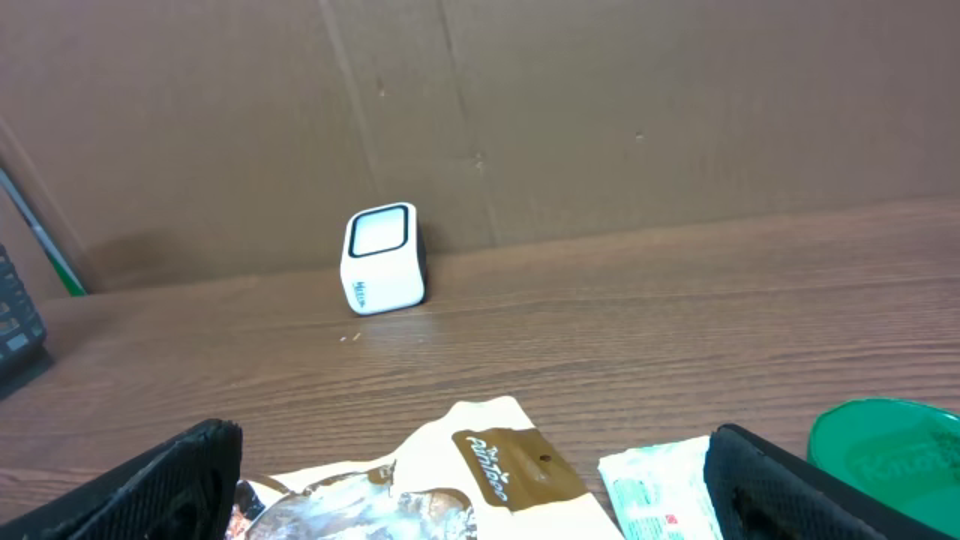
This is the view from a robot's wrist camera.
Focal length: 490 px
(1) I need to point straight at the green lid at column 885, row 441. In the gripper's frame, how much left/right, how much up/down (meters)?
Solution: right by 0.157 and down by 0.066
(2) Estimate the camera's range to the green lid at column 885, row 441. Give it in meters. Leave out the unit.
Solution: 0.185
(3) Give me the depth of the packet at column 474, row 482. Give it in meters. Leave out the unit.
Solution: 0.279
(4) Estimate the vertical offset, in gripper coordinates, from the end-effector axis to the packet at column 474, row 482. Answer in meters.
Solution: down by 0.157
